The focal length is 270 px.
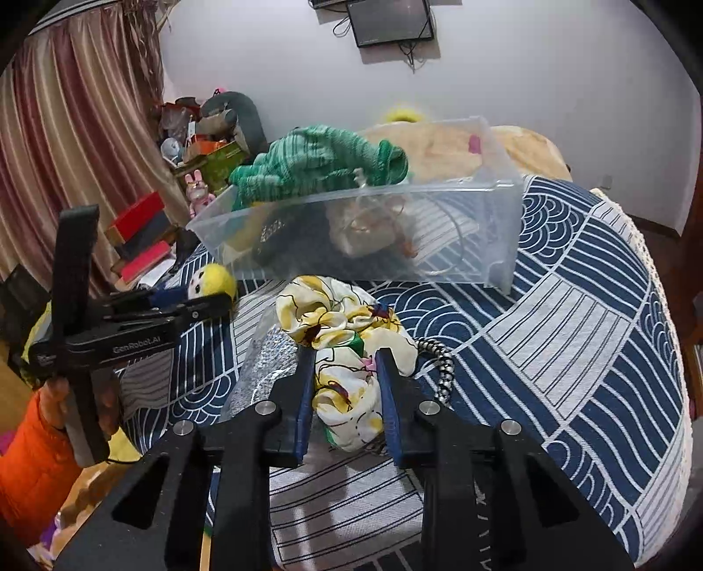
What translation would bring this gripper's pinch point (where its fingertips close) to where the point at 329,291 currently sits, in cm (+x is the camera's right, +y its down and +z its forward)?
(-0.9, -3.6, 2.1)

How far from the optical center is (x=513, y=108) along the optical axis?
964 mm

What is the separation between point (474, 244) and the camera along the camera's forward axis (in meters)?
0.138

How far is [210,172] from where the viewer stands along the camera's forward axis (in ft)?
4.415

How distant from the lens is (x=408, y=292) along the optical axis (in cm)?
17.6

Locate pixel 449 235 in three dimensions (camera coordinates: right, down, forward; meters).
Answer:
(0.059, -0.031, 0.141)

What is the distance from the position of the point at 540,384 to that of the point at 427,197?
113 mm

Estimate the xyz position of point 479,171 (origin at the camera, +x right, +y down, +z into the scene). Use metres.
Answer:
(0.141, -0.125, 0.237)

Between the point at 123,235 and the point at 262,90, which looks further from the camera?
the point at 262,90

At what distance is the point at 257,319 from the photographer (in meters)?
0.209

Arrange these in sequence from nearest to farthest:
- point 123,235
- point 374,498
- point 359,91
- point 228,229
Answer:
point 374,498
point 228,229
point 123,235
point 359,91

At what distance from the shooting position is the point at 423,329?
0.154 metres

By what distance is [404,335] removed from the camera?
0.131 meters

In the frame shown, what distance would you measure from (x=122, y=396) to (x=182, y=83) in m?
2.272

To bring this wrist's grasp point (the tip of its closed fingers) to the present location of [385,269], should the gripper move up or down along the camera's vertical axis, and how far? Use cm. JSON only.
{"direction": "up", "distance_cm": 5.1}

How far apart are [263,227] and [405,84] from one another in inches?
56.86

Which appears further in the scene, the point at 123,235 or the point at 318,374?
the point at 123,235

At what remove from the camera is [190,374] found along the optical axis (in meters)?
0.190

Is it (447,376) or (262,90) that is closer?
(447,376)

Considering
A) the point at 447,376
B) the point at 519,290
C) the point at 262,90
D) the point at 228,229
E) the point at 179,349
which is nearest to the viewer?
the point at 447,376

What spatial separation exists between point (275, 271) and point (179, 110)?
2.013 meters

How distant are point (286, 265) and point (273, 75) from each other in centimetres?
169.6

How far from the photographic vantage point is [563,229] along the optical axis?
15.7 cm

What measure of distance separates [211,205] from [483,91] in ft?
4.808

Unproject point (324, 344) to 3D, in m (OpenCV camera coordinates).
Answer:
(-0.009, 0.024, 0.125)

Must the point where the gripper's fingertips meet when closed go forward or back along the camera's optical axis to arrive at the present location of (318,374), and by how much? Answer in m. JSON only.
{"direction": "back", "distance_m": 0.020}

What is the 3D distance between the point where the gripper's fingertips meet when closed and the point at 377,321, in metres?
0.028
